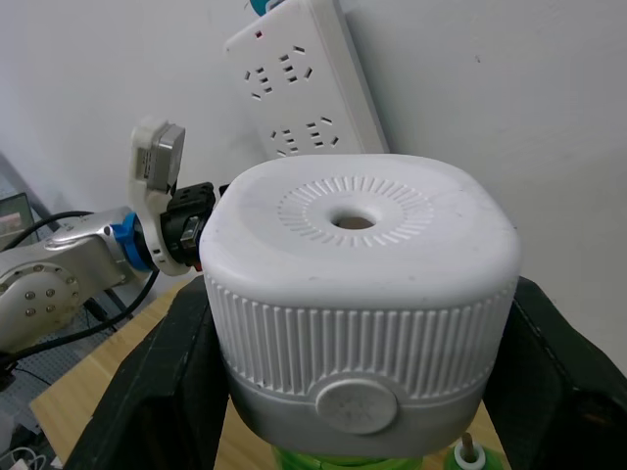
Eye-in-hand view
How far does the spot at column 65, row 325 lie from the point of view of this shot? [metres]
The depth is 0.278 m.

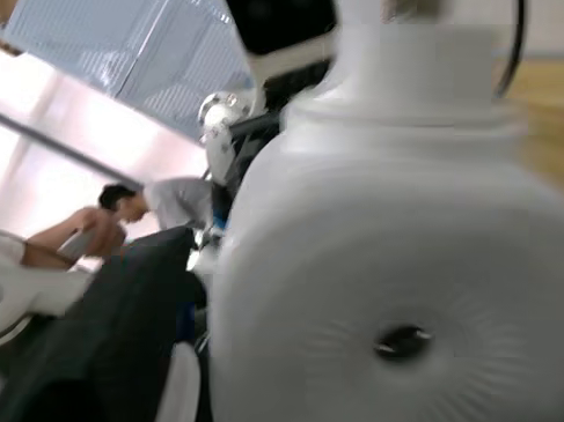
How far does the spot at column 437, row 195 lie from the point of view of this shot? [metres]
The depth is 0.060 m.

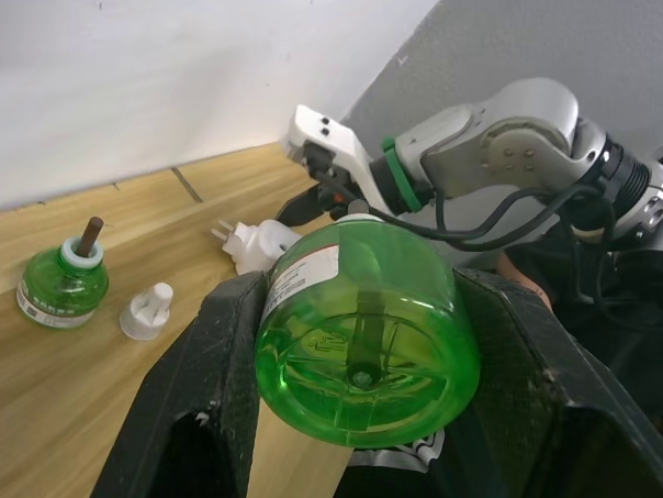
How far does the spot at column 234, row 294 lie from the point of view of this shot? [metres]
The depth is 0.082 m.

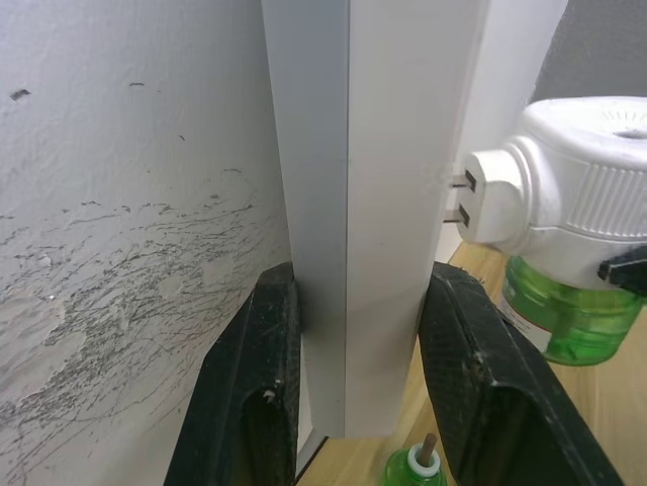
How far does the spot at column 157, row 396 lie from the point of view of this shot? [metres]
The depth is 0.138 m.

